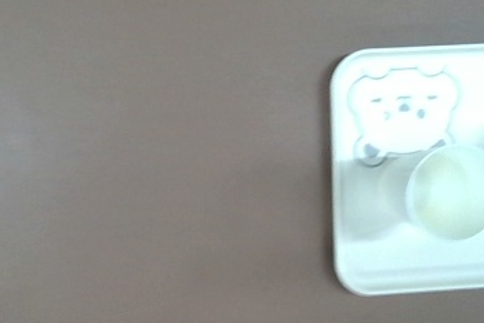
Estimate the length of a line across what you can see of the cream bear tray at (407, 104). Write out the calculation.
True span: about 22.2 cm
Opposite edges: (468, 46), (480, 286)
Span in the image = sqrt((480 - 468)^2 + (286 - 46)^2) = 240 px
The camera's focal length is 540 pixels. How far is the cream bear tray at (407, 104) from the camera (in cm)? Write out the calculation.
Distance = focal length * true span / span in the image = 540 * 22.2 / 240 = 50.0 cm
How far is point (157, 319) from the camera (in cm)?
50.2
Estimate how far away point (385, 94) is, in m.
0.481
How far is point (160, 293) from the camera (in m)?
0.499
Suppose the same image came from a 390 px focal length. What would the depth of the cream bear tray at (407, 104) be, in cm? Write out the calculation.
Distance = focal length * true span / span in the image = 390 * 22.2 / 240 = 36.1 cm
